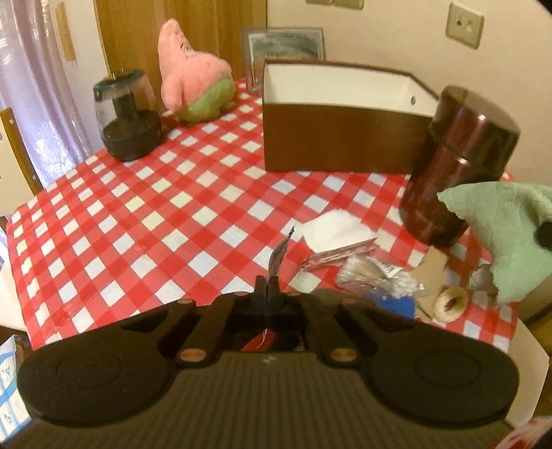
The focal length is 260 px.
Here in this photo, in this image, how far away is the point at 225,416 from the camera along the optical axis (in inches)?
1.49

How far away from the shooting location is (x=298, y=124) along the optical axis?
13.11 inches

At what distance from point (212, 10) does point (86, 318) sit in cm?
69.3

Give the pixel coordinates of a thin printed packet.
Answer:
[279,254]

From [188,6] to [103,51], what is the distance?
22.5 centimetres

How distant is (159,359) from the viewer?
54 mm

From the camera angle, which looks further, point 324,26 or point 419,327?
point 324,26

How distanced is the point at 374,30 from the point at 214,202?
1.861 ft

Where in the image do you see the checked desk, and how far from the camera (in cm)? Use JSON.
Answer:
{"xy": [145, 193], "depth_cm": 37.9}

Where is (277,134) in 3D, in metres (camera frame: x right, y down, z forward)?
(0.013, -0.119, 0.346)

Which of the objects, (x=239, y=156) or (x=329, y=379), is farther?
(x=239, y=156)

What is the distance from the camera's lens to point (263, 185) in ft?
1.251

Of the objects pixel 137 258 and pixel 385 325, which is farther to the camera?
pixel 137 258

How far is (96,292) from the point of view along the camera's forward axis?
10.22 inches

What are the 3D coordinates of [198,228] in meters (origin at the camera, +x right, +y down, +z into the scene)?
(-0.092, 0.012, 0.332)

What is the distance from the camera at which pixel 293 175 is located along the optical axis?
39.4 cm

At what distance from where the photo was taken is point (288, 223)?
335 millimetres

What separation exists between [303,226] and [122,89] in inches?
14.66

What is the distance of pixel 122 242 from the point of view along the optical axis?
0.313 m
